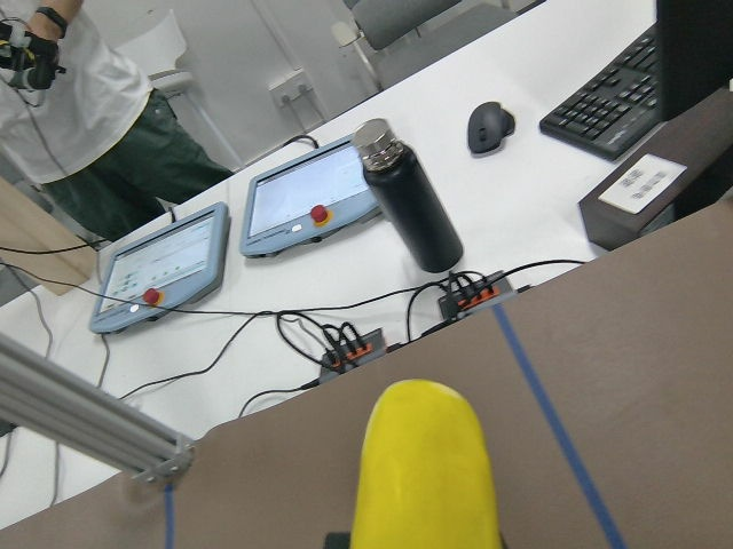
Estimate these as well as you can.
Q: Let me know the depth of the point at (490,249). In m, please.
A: 0.716m.
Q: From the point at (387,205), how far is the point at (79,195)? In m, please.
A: 0.927m.
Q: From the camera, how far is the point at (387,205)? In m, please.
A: 0.641m.
